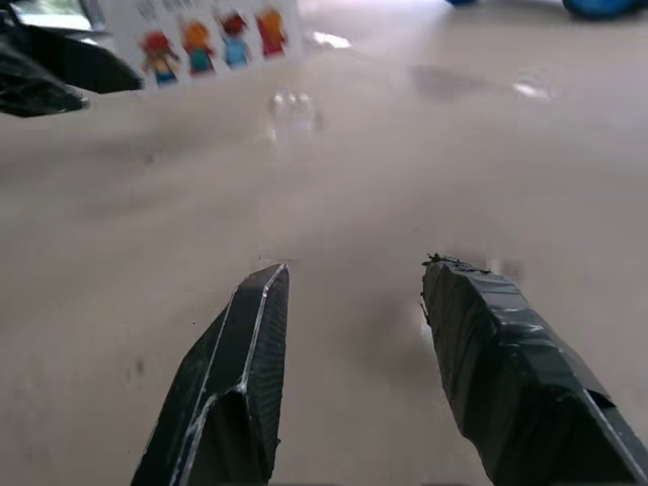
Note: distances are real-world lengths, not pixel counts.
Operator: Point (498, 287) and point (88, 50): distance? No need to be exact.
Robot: The segment joining point (498, 287) and point (88, 50) has a length of 11 inches.
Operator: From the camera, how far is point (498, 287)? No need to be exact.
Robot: As far as I can tell, point (498, 287) is 3 inches from the camera.
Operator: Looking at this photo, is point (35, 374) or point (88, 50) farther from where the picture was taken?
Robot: Looking at point (35, 374) and point (88, 50), the one further back is point (88, 50).
